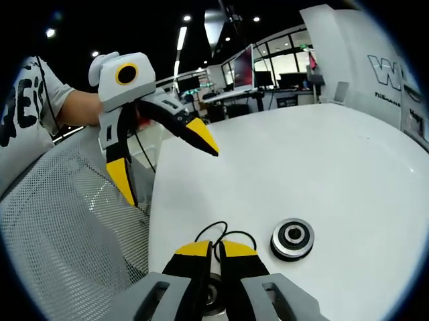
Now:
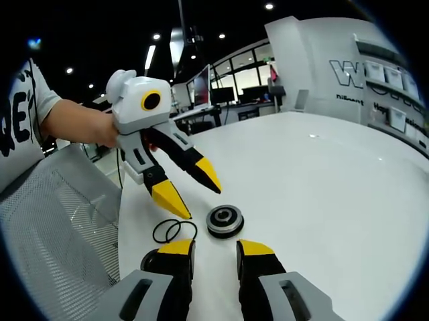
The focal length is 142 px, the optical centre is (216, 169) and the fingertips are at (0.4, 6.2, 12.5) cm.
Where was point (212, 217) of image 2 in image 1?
[280, 234]
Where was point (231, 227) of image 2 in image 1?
[303, 251]
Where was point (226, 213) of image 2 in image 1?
[298, 231]
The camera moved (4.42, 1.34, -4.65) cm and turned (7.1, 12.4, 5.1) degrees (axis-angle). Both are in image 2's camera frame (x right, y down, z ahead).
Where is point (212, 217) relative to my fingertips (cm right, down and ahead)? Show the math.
Same point in image 1: (280, 234)
Lens distortion: too large to triangulate
Estimated depth: about 15.9 cm
Right of the camera: about -0.5 cm
Down from the camera: about 5.6 cm
Offset = (right, down, depth) - fingertips = (-0.5, 5.6, 15.9) - (0.4, 6.2, 12.5) = (-0.9, -0.6, 3.4) cm
Between the fingers? no
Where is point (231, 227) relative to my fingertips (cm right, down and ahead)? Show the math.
Same point in image 1: (303, 251)
Lens distortion: too large to triangulate
Estimated depth: about 14.0 cm
Right of the camera: about 1.6 cm
Down from the camera: about 6.2 cm
Offset = (right, down, depth) - fingertips = (1.6, 6.2, 14.0) - (0.4, 6.2, 12.5) = (1.2, 0.0, 1.5) cm
Between the fingers? maybe
